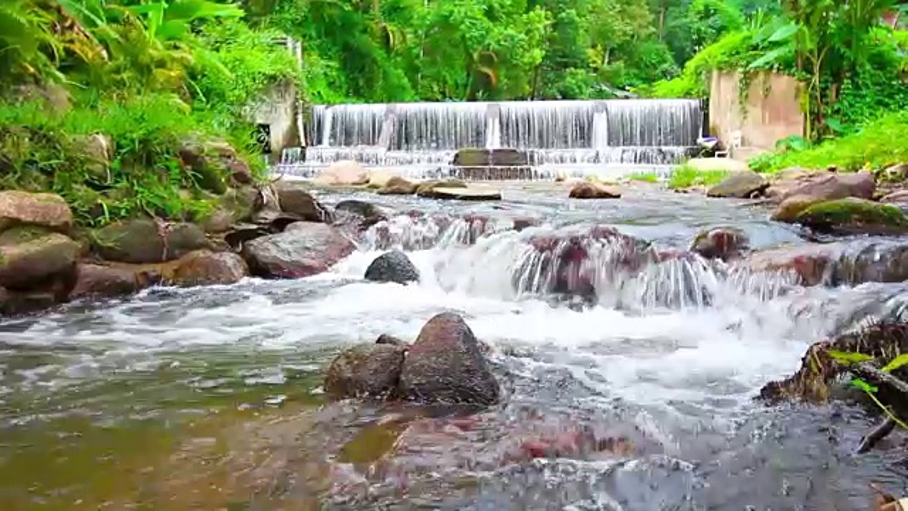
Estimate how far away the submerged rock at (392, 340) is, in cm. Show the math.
Edge pixels: (375, 340), (408, 344)
True span ≈ 18.2 cm
Apparent span = √((408 − 375)² + (344 − 340)²) = 33 px
Focal length ≈ 900 px
Distance from the camera = focal length × true span / apparent span = 900 × 18.2 / 33 = 496.4 cm
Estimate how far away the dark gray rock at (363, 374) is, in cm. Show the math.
Edge pixels: (326, 371), (400, 371)
True span ≈ 37.0 cm
Apparent span = 400 − 326 = 74 px
Distance from the camera = focal length × true span / apparent span = 900 × 37.0 / 74 = 450.0 cm
